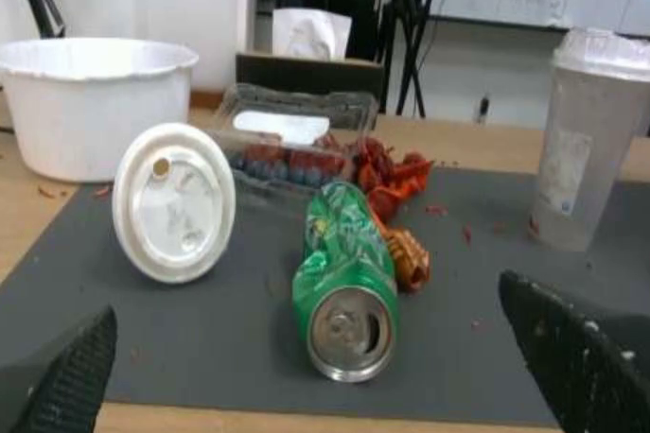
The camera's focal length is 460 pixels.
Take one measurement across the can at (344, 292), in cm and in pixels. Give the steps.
Physical span ≈ 13.4 cm
Opposite edges: (344, 182), (344, 381)
Span in pixels = 381 − 182 = 199 px
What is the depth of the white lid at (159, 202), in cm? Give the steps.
Physical span ≈ 9.0 cm
Opposite edges: (113, 202), (235, 202)
Span in pixels = 235 − 113 = 122 px
Depth = focal length × physical span / span in pixels = 460 × 9.0 / 122 = 33.9 cm
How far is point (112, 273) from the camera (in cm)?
36.9
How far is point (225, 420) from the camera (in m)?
0.262
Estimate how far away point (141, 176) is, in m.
0.327
